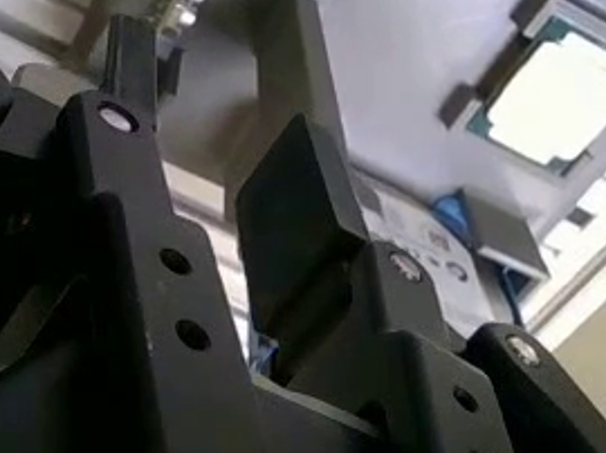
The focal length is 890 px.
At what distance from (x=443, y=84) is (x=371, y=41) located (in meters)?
0.034

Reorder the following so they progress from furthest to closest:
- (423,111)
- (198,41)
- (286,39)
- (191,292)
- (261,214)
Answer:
(423,111)
(198,41)
(286,39)
(261,214)
(191,292)

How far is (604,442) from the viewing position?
0.109 m

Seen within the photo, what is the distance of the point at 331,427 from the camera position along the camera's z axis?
0.090 metres

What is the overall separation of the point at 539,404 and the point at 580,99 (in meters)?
0.252

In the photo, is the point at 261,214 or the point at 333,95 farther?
the point at 333,95

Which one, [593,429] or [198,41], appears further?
[198,41]

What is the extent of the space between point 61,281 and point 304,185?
50mm

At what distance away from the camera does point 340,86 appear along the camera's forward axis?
0.347 m

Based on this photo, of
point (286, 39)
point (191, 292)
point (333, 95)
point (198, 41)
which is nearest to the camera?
point (191, 292)

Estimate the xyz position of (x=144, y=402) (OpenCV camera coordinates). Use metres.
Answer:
(-0.012, 0.014, 0.070)

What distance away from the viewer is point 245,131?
355mm

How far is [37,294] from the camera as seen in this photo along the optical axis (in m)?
0.100

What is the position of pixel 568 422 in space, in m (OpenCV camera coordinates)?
(0.030, 0.022, 0.109)

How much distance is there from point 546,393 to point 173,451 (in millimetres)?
60

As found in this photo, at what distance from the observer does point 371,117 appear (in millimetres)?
356

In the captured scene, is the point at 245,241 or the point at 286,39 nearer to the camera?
the point at 245,241

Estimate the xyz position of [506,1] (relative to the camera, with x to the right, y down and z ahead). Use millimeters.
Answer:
(74, -83, 332)

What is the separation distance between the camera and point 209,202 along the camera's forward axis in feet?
1.246

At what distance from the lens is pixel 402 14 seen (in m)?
0.332

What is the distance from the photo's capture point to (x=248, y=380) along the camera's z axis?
7.9 cm

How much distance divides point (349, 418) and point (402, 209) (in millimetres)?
271
